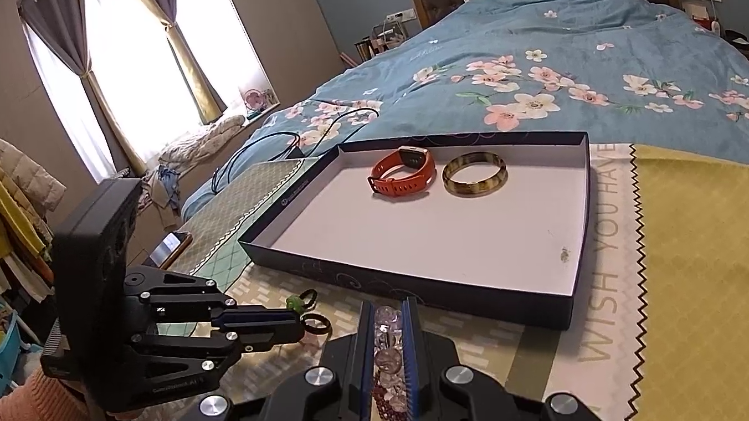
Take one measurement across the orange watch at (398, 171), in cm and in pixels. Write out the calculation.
Physical span ≈ 6.9 cm
Edge pixels: (368, 179), (434, 163)
Span in the image = √((434 - 368)² + (179 - 163)²) = 68 px
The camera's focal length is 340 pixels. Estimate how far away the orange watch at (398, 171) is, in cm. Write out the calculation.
Distance = focal length × physical span / span in the image = 340 × 6.9 / 68 = 34.5 cm
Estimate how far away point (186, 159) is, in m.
1.96
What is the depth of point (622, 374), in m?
0.14
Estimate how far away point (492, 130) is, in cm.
51.1
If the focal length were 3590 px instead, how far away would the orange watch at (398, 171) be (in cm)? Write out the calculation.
Distance = focal length × physical span / span in the image = 3590 × 6.9 / 68 = 364.3 cm
